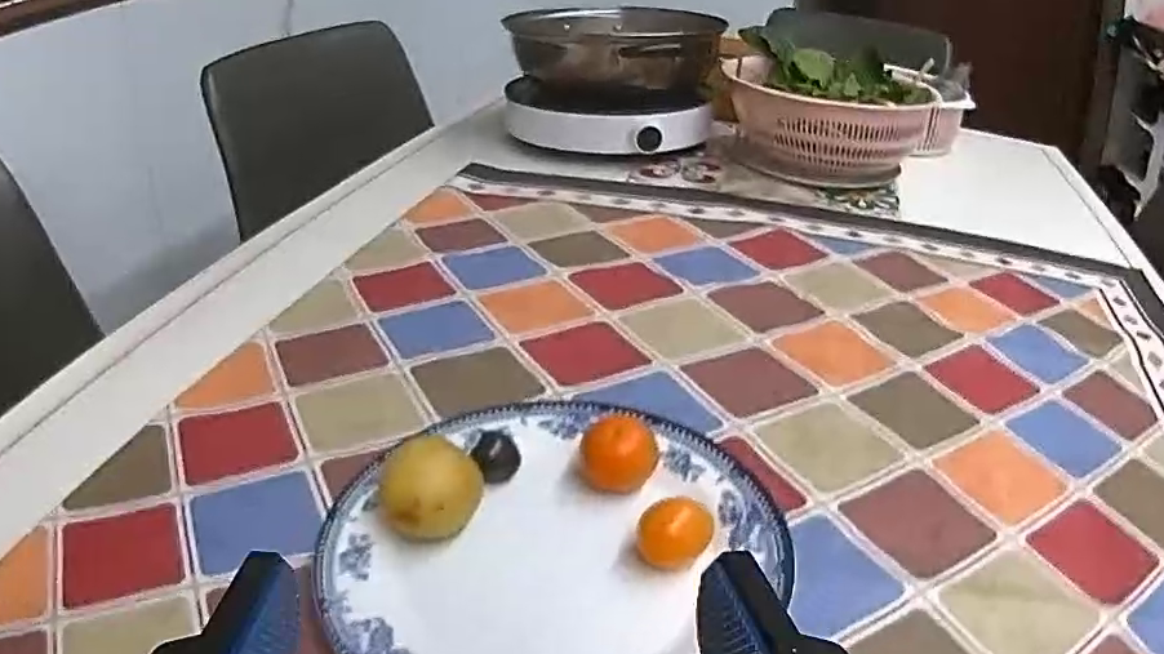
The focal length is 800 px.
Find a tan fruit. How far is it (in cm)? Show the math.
Location: (432, 485)
Edges: (396, 529), (459, 449)
Size in the image = sqrt((459 - 396)^2 + (529 - 449)^2) = 102 px
Physical size ≈ 4.7 cm
Depth = focal length * physical size / size in the image = 800 * 4.7 / 102 = 36.9 cm
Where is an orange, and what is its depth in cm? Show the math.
Location: (676, 532)
Edges: (644, 560), (700, 504)
Size in the image = sqrt((700 - 644)^2 + (560 - 504)^2) = 79 px
Physical size ≈ 3.5 cm
Depth = focal length * physical size / size in the image = 800 * 3.5 / 79 = 35.4 cm
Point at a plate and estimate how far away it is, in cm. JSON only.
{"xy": [525, 631], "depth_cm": 32.3}
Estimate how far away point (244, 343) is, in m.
0.544
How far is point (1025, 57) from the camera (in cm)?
185.4
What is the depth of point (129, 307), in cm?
116.9
